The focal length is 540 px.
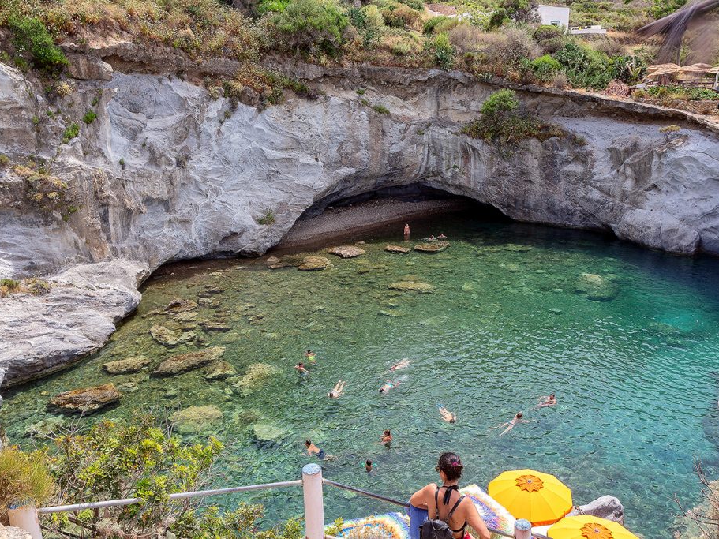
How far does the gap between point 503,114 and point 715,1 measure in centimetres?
1570

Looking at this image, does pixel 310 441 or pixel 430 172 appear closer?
pixel 310 441

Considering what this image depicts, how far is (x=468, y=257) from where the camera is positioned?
2934cm

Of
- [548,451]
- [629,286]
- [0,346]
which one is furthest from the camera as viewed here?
[629,286]

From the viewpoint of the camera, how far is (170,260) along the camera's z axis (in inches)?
1086

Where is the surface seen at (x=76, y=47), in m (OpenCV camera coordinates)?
(-11.72, -9.18, 22.82)

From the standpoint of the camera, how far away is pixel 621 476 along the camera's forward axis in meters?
13.8

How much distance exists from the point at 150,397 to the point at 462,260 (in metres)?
17.4

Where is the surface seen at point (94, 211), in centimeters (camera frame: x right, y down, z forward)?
(-1112, -245, 2311)

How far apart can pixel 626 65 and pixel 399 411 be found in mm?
32449

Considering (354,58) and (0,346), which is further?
(354,58)

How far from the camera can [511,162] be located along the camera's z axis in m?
34.2

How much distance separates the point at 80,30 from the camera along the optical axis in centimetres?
2313

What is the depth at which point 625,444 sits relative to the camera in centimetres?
1503

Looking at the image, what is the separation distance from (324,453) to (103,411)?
704cm

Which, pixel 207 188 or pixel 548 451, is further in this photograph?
pixel 207 188

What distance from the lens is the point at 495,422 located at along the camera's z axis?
16.1 metres

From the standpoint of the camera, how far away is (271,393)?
58.0ft

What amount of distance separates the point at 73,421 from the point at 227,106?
690 inches

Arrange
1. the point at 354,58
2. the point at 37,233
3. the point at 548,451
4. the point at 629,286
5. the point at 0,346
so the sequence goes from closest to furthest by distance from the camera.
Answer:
the point at 548,451, the point at 0,346, the point at 37,233, the point at 629,286, the point at 354,58

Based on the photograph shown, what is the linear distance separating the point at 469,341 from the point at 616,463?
734cm

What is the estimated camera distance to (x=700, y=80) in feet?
110

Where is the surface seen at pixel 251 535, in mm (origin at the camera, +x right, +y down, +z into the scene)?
(-1519, 3746, 7685)
